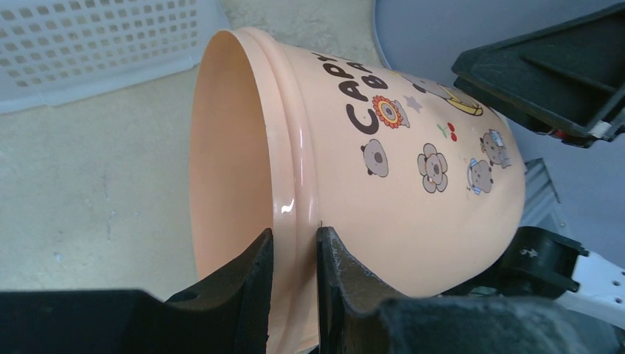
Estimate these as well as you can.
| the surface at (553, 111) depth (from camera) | 172 mm |
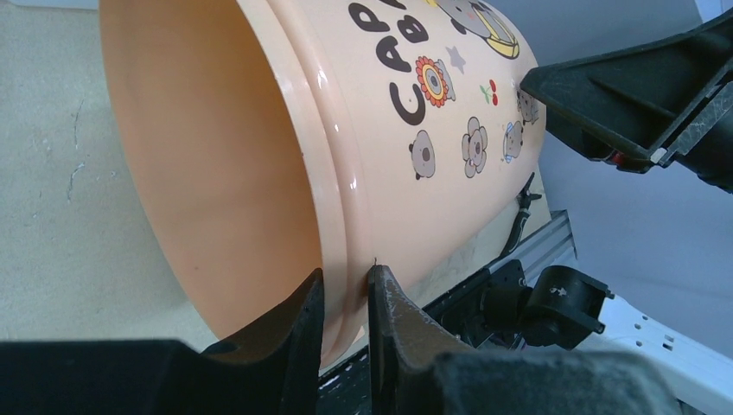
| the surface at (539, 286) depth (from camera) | 437 mm |
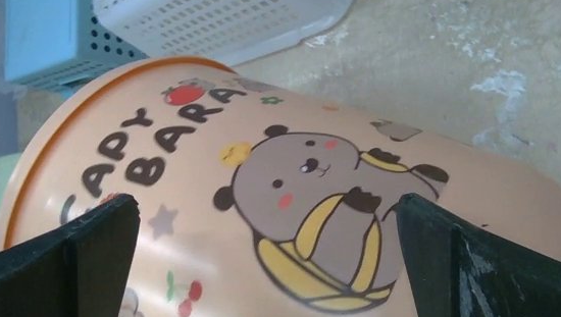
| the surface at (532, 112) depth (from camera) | 287 mm |
